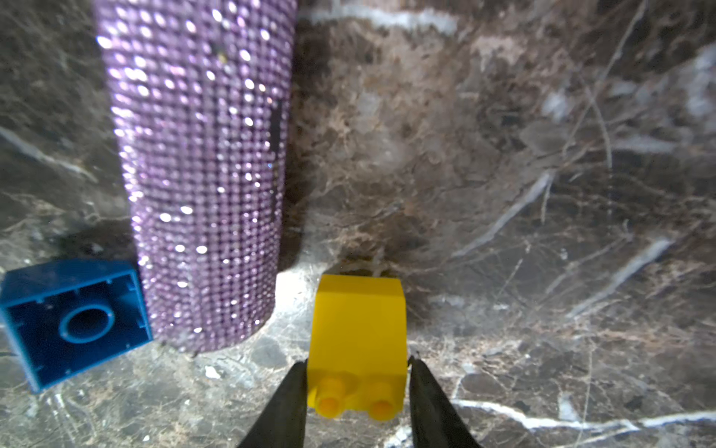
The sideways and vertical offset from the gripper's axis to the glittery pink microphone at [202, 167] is 3.3 centimetres to the left and 7.5 centimetres up.
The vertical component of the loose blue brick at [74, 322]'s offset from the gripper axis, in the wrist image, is 1.9 centimetres up.
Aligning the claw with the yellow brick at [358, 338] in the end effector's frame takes 0.1 centimetres to the right and 1.9 centimetres up.
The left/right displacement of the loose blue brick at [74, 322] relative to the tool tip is 10.3 centimetres to the left.
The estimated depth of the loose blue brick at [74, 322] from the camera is 9.2 centimetres.
